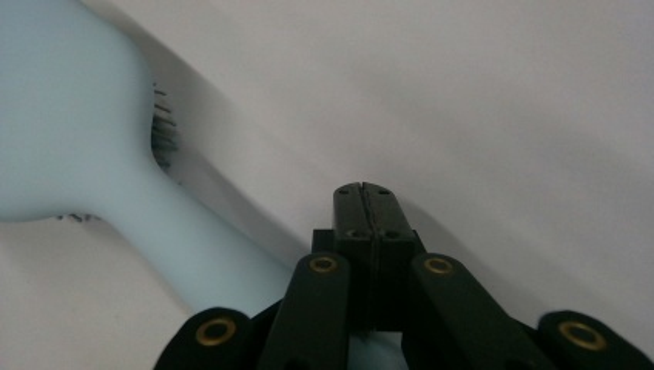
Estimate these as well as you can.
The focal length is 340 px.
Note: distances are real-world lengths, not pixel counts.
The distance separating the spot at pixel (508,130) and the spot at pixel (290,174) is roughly 7.8 cm.
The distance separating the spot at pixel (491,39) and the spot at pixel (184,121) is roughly 12.5 cm.
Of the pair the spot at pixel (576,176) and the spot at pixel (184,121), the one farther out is the spot at pixel (184,121).
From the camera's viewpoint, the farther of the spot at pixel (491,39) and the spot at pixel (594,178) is the spot at pixel (491,39).
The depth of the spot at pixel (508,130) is 11.6 cm.
